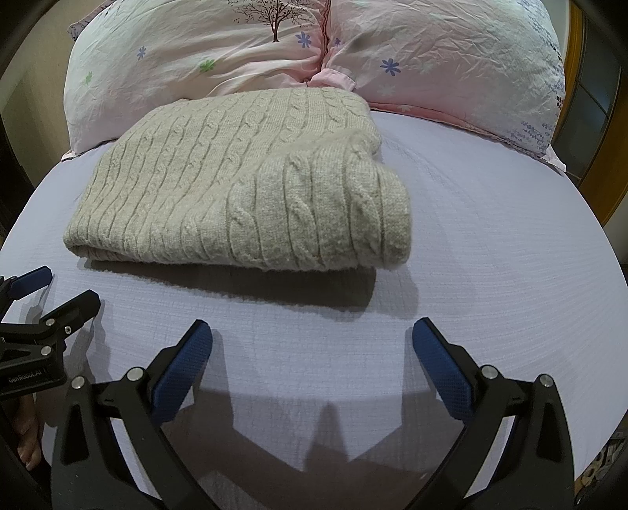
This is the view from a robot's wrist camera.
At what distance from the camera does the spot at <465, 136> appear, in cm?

25.4 centimeters.

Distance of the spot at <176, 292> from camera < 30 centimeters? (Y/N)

Y.

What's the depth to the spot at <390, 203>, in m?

0.079 meters.

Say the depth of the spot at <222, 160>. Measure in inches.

5.4 inches.

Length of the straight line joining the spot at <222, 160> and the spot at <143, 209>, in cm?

6.1 centimeters.

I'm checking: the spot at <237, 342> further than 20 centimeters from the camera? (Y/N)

N.

